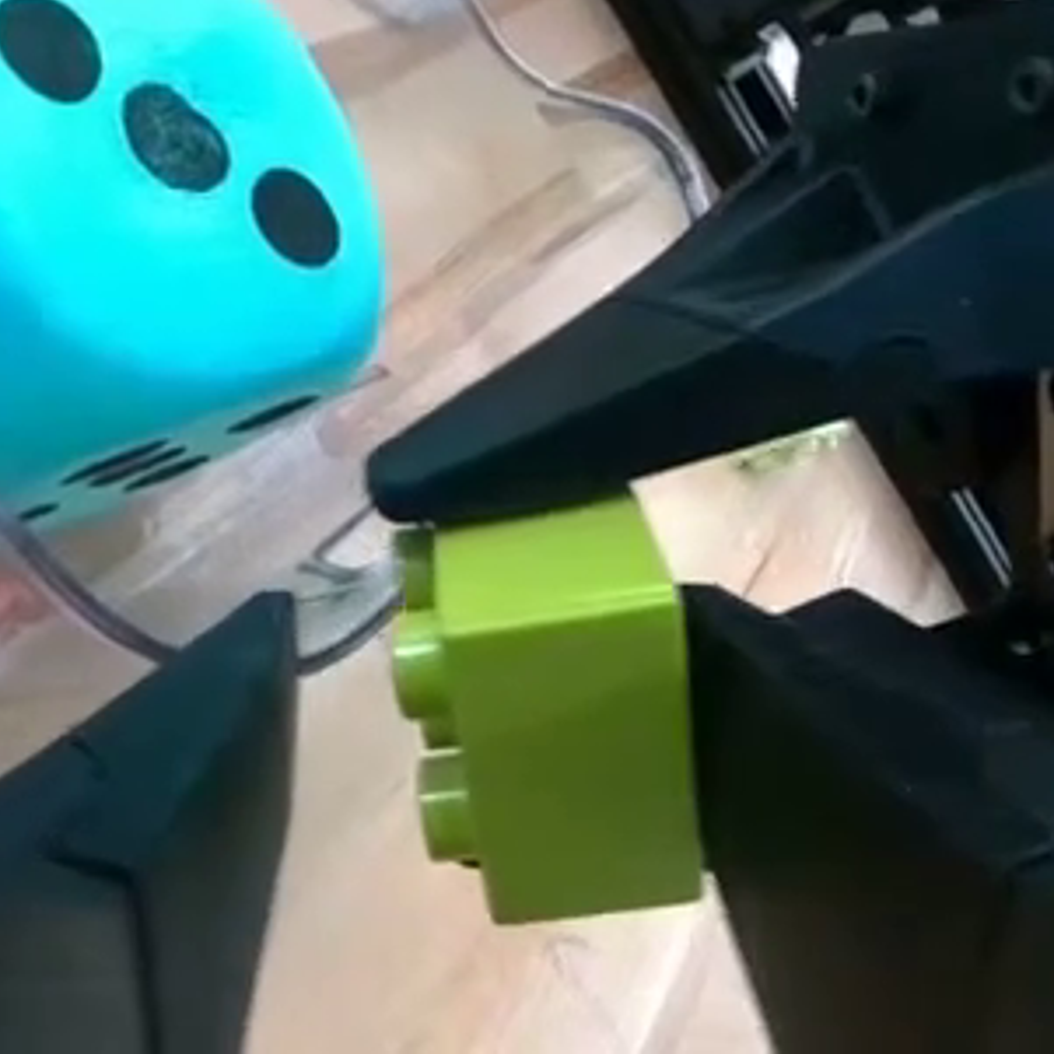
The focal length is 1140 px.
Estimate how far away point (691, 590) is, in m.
0.104
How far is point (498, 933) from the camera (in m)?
0.266
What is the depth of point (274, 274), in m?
0.168
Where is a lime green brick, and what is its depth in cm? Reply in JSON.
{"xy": [537, 639], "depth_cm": 8.8}
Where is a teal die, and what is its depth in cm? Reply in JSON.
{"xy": [47, 211], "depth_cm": 14.7}
